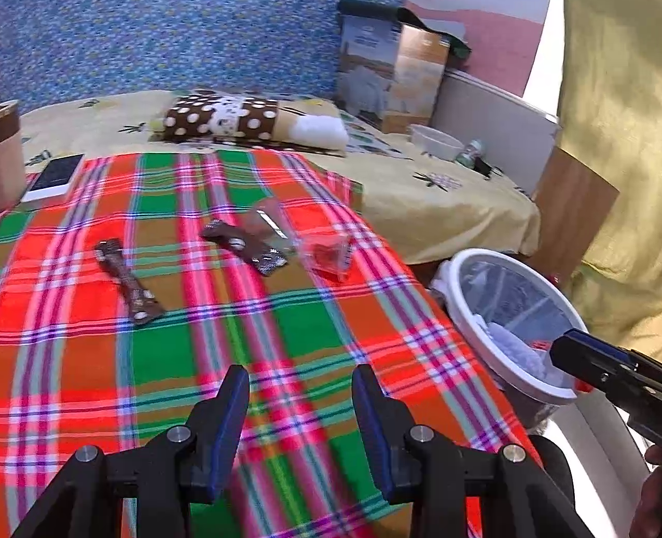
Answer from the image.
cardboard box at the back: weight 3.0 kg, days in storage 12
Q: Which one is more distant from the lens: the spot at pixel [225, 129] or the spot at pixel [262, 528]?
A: The spot at pixel [225, 129]
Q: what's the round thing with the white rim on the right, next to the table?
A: it's a trash bin with a plastic liner in it.
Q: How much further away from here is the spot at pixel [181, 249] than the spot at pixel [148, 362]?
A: 8.9 cm
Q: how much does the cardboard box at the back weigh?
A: the cardboard box weighs 3.0 kg.
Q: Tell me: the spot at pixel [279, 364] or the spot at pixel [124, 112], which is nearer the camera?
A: The spot at pixel [279, 364]
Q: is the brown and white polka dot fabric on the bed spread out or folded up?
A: folded up
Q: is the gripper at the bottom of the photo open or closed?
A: it's open
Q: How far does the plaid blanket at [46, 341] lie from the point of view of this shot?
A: 15.2 cm
